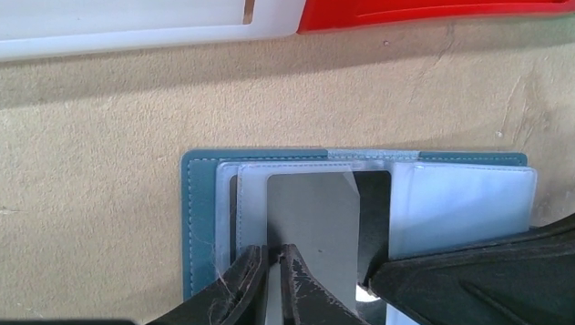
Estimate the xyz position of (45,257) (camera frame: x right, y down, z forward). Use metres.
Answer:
(-0.084, 0.033, 0.133)

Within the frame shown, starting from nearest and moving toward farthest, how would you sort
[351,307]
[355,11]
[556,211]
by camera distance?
[355,11]
[351,307]
[556,211]

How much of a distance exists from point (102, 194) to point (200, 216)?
0.035m

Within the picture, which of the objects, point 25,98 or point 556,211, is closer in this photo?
point 25,98

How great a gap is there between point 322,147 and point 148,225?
0.074 meters

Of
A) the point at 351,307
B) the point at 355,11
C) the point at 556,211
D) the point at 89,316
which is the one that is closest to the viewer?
the point at 355,11

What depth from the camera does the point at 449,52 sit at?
17.6 centimetres

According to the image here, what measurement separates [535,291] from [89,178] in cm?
16.4

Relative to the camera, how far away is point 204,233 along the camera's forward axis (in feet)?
0.489

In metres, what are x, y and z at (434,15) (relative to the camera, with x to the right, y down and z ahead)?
(0.049, -0.049, 0.132)

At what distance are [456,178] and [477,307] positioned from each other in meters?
0.057

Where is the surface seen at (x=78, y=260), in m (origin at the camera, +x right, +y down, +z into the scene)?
(-0.074, 0.035, 0.137)

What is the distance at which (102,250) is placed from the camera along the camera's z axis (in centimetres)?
14.0

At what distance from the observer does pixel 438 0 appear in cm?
12.8

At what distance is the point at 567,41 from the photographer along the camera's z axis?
7.85 inches

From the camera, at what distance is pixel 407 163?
0.170 m

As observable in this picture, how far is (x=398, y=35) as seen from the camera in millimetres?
166

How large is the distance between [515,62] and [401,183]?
0.086m

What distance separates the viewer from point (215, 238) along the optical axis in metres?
0.150

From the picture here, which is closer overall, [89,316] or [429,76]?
[89,316]

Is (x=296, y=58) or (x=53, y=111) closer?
(x=53, y=111)

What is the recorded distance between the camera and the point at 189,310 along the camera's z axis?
0.081 m

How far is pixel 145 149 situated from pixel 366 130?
89 mm
